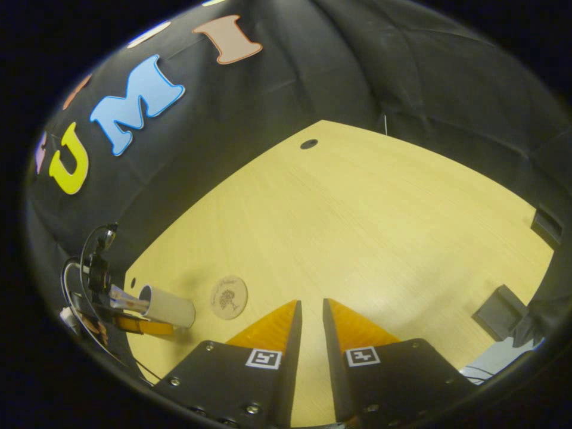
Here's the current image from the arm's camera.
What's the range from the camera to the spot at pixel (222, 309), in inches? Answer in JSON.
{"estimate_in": 11.1}
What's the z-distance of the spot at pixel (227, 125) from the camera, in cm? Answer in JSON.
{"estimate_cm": 54.1}
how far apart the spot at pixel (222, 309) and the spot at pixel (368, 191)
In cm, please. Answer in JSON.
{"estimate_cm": 34.3}
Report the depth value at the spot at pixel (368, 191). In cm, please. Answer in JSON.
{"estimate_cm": 30.0}
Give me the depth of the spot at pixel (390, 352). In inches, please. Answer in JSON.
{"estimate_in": 2.2}
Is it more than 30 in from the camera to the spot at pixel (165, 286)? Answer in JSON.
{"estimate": false}
